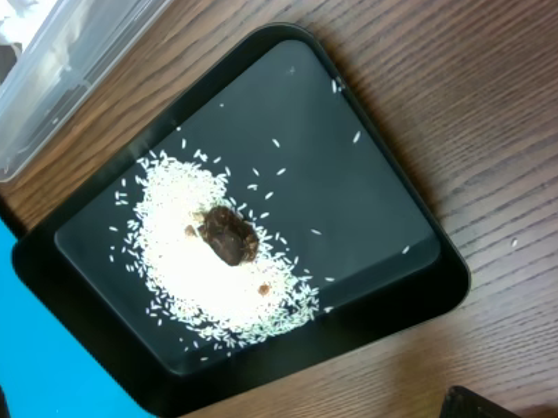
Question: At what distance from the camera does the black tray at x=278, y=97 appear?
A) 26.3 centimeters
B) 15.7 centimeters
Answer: A)

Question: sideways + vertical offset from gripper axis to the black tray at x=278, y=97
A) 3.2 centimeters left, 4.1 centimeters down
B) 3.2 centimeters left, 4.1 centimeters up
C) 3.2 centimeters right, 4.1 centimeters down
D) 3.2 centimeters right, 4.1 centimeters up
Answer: D)

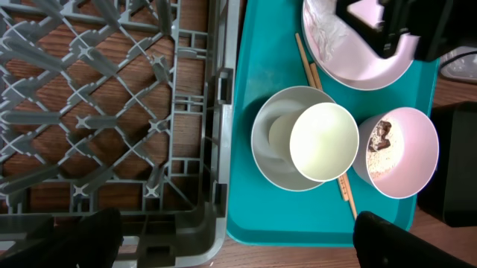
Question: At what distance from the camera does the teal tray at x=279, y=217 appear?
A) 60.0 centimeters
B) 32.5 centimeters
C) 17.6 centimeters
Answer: B)

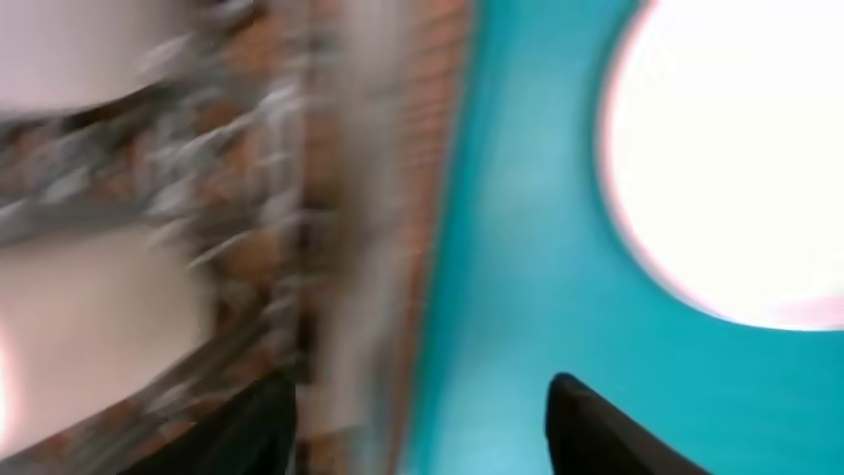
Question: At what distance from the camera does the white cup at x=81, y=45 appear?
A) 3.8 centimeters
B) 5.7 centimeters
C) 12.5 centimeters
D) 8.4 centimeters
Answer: C)

